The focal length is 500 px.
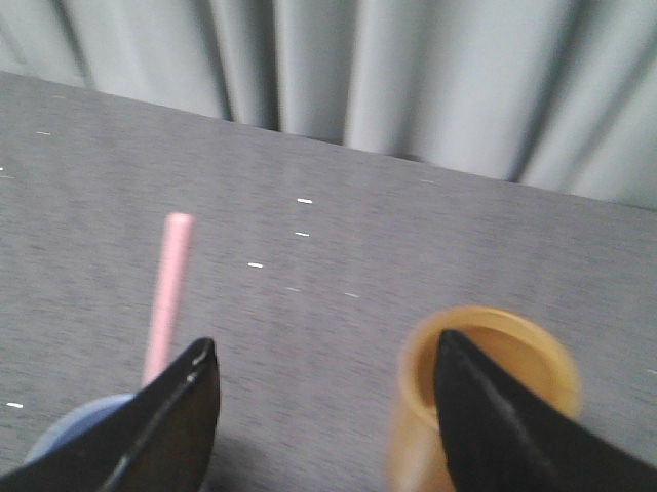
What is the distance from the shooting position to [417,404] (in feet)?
0.774

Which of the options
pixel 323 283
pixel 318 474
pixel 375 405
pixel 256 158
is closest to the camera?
pixel 318 474

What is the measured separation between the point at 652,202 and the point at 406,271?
0.938 feet

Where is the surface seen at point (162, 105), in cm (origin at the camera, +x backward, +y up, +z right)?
(-64.4, 16.4, -20.6)

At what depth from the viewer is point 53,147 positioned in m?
0.587

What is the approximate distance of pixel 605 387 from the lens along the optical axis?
0.379 meters

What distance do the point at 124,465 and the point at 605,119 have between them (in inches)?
20.17

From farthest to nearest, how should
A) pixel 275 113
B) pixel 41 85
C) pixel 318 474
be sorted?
pixel 41 85 → pixel 275 113 → pixel 318 474

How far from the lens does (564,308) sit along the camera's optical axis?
42.8 centimetres

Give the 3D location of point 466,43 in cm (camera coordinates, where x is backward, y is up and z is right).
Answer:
(-47.8, 17.9, 13.3)

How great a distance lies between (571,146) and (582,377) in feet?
0.749

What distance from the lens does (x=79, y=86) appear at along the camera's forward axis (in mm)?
677

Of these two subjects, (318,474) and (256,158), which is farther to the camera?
(256,158)

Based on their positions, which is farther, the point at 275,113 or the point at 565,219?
the point at 275,113

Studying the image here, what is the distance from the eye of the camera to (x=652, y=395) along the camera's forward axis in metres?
0.375

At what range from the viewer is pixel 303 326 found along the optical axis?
417 millimetres

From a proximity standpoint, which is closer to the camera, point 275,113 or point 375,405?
point 375,405

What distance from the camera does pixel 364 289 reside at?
0.443 metres

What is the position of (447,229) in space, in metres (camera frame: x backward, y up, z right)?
(-0.493, 0.005, 0.119)

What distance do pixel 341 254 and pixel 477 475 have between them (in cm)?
38.1

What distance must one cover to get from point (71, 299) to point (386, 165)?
33.8 centimetres

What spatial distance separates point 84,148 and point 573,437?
24.14 inches

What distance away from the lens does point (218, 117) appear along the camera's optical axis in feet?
2.067
